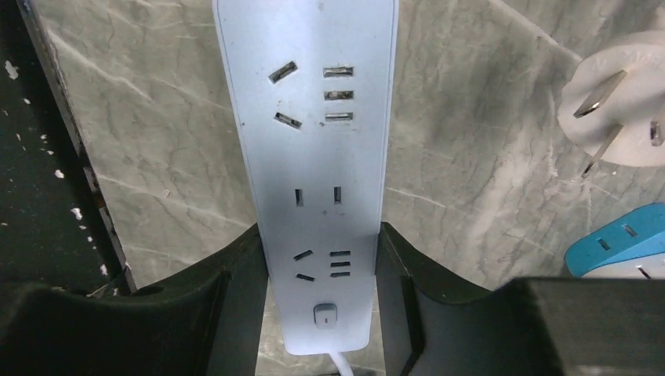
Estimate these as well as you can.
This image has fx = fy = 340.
**Question:** Sweeping your gaze down the frame from its upper edge, which would you notice first, the pale blue power strip at (629, 240) or the white power strip at (308, 50)?
**Answer:** the white power strip

**Question:** Would pushing the pale blue power strip at (629, 240) to the right, as seen from the camera, move it toward the white power strip at (308, 50)?
**Answer:** no

**Question:** Seen from the camera, would moving rightward make the gripper's sideways miss of the pale blue power strip at (629, 240) worse?
**Answer:** no

**Question:** If a point cloud filter discards everything beyond a cutoff distance, which of the pale blue power strip at (629, 240) or the white power strip at (308, 50) could survive while the other is cut?
**Answer:** the white power strip

**Question:** Suppose the wrist-camera picture is spun 180 degrees. Of the white power strip at (308, 50) or the pale blue power strip at (629, 240), which ends up closer to the image's bottom?
**Answer:** the white power strip

